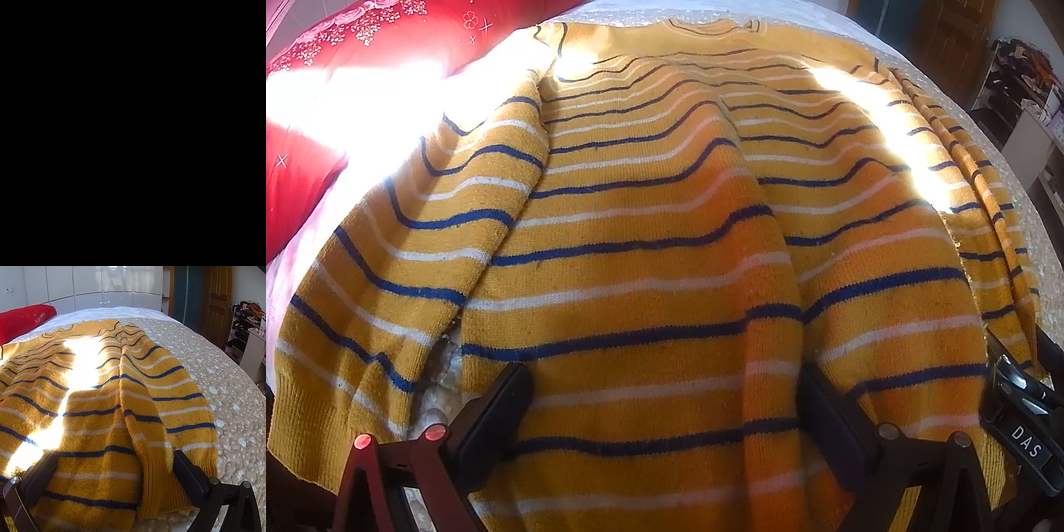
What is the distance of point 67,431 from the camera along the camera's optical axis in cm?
10.9

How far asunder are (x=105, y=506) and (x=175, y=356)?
275 millimetres

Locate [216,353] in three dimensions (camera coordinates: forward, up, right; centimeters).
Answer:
(32.4, 13.5, 24.4)

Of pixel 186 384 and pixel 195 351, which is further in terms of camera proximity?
pixel 195 351

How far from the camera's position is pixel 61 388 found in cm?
14.4

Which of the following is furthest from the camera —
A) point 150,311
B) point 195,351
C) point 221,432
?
point 150,311

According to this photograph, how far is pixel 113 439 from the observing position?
98 mm

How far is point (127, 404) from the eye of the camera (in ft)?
0.37

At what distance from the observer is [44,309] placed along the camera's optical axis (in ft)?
2.39

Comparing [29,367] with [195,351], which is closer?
[29,367]

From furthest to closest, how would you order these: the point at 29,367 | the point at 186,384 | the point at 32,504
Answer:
1. the point at 29,367
2. the point at 186,384
3. the point at 32,504

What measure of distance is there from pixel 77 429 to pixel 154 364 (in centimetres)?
13.0

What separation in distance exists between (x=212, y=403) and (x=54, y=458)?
0.629ft

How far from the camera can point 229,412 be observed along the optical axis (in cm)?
15.4

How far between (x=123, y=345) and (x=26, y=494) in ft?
0.71

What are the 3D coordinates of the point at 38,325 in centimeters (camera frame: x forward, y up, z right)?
(68.8, 54.6, -63.6)

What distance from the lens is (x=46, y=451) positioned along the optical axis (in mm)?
84

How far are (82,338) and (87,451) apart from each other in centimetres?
26.5

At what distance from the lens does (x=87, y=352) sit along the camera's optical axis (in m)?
0.22

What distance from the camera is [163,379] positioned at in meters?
0.17

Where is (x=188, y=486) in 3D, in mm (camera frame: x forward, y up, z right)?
(72, -56, 39)

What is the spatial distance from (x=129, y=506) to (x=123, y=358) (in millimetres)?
145

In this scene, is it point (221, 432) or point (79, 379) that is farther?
point (79, 379)
